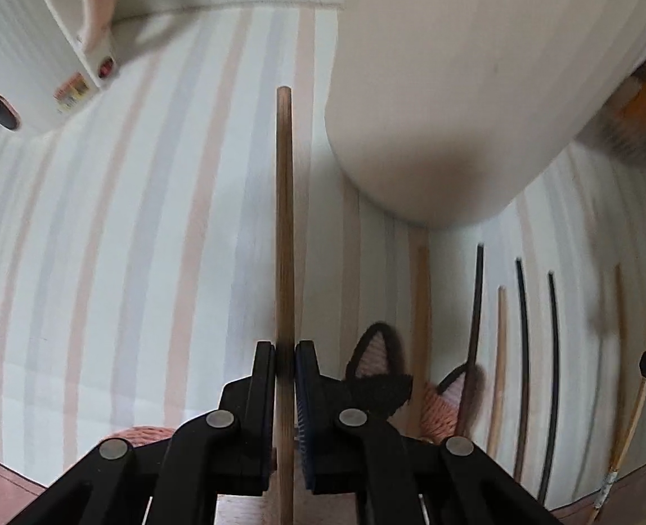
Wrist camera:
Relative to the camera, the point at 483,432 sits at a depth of 0.18 meters.
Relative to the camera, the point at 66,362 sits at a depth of 0.17 meters.
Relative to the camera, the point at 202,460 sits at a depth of 0.06 meters.
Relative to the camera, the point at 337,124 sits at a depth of 0.19 meters.
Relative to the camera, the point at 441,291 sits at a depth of 0.21 meters.
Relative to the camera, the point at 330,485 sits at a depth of 0.07 meters.
